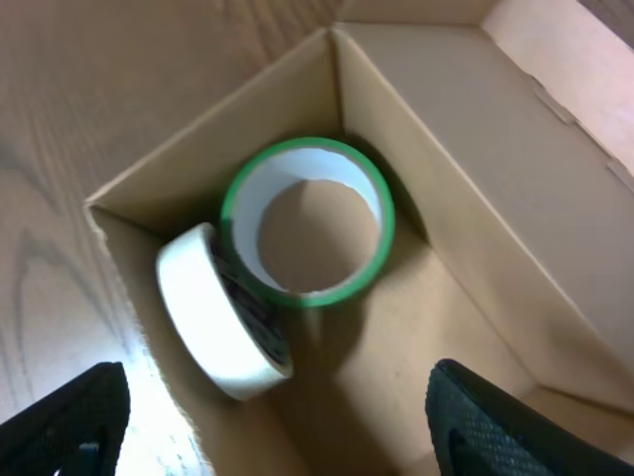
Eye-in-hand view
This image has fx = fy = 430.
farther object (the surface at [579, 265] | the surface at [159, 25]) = the surface at [159, 25]
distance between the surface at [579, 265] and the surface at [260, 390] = 14.0 cm
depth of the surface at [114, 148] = 30.4 cm
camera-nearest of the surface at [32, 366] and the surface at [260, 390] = the surface at [260, 390]
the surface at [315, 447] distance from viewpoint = 24.7 cm
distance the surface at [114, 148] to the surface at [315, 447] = 24.5 cm
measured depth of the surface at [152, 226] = 22.6 cm
